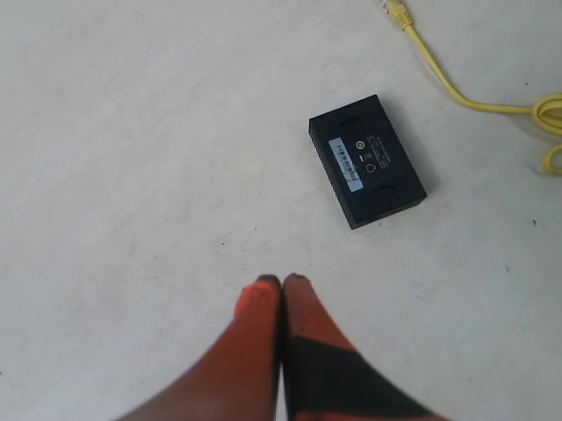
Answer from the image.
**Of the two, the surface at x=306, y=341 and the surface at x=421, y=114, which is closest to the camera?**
the surface at x=306, y=341

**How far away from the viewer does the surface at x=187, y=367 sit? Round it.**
about 28 cm

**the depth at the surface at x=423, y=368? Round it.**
about 28 cm

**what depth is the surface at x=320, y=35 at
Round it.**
about 35 cm

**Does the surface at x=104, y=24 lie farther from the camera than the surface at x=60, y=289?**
yes

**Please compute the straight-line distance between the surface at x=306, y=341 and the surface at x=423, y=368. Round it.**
about 23 cm

